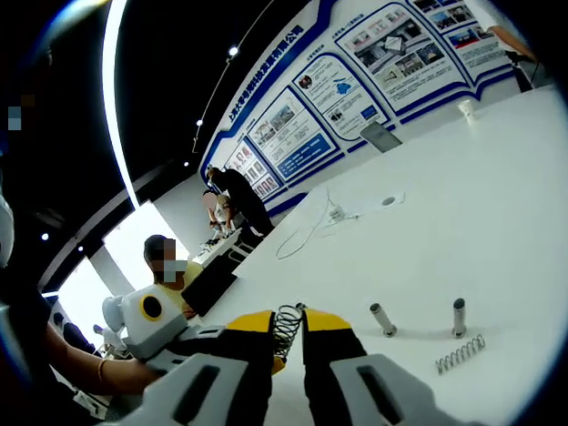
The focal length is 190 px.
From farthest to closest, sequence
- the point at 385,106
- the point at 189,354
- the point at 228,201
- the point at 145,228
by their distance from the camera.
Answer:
the point at 145,228
the point at 228,201
the point at 385,106
the point at 189,354

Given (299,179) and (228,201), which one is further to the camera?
(299,179)

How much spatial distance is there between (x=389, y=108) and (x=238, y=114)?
228.2 centimetres

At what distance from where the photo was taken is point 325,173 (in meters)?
2.610

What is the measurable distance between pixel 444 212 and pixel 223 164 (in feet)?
13.277

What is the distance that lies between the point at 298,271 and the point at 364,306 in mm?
243

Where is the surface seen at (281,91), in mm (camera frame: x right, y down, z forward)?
(-40, -1606, 2159)

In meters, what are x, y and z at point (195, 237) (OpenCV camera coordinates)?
(-2.223, 0.586, 4.399)

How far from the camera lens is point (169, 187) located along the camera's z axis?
4317 millimetres

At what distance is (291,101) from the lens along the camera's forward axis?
2.182m

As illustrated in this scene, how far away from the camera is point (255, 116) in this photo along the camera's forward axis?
8.685 feet

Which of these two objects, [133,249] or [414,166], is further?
[133,249]

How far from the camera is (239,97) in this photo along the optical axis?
2570 millimetres

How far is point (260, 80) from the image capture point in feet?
7.199

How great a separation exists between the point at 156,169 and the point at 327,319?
14.535 ft

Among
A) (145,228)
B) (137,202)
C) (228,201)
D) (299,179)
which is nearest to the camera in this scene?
(228,201)

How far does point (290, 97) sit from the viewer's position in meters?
2.152

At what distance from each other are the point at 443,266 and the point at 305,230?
1.758 ft

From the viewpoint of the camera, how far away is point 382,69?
4.365 ft

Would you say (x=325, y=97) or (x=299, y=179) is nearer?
(x=325, y=97)

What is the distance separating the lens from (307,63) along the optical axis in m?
1.726

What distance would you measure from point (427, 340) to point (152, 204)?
516.6 centimetres

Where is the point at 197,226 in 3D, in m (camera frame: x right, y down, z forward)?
(-2.182, 0.319, 4.499)
